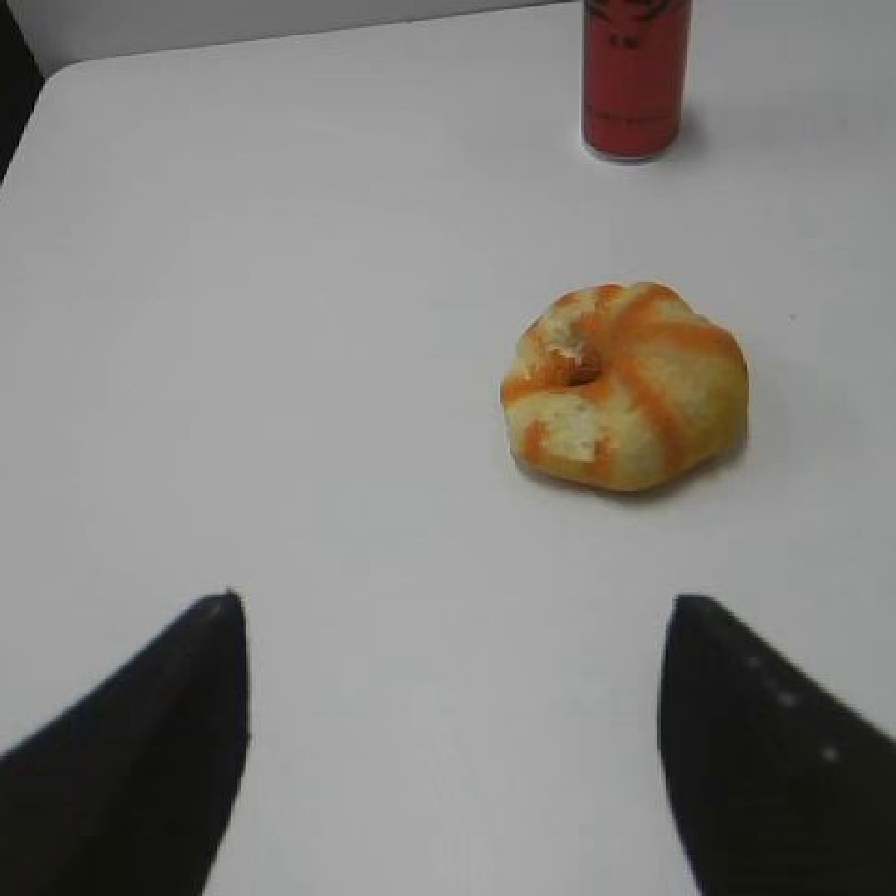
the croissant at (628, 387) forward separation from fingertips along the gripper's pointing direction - 22 centimeters.
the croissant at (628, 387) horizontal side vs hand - Right.
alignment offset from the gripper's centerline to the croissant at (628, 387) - Right 7 centimeters, down 4 centimeters.
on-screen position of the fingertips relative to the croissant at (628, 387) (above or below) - Below.
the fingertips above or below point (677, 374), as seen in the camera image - Below.
